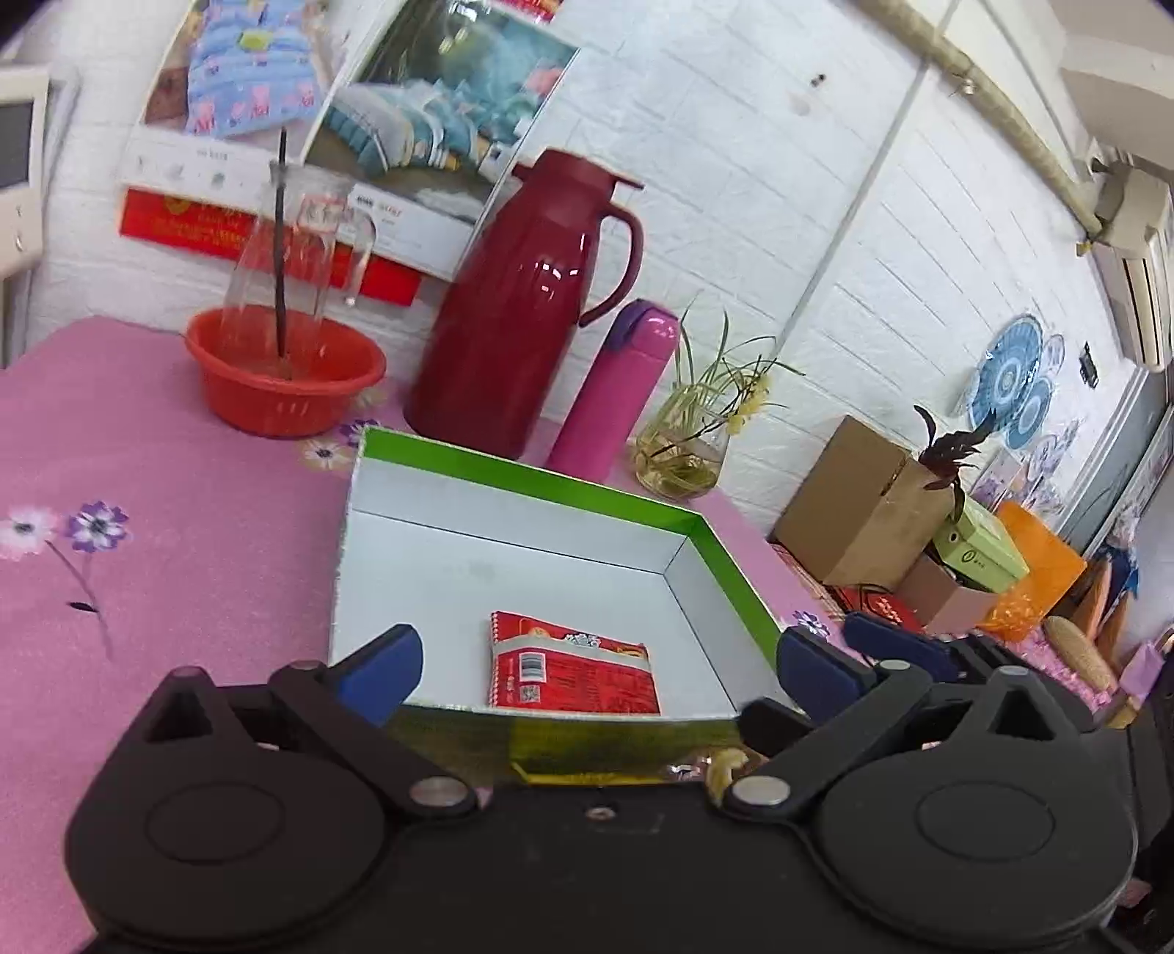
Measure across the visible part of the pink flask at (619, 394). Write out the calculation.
True span ≈ 6.1 cm
Endpoints: (586, 378), (643, 407)
Span in pixels = √((643 − 586)² + (407 − 378)²) = 64 px
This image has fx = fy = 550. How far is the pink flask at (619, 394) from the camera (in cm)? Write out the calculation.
Depth = focal length × true span / span in pixels = 550 × 6.1 / 64 = 52.4 cm
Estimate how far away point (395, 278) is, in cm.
49.8
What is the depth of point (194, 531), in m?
0.269
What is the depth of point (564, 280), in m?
0.472
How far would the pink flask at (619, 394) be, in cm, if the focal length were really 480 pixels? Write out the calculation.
Depth = focal length × true span / span in pixels = 480 × 6.1 / 64 = 45.8 cm
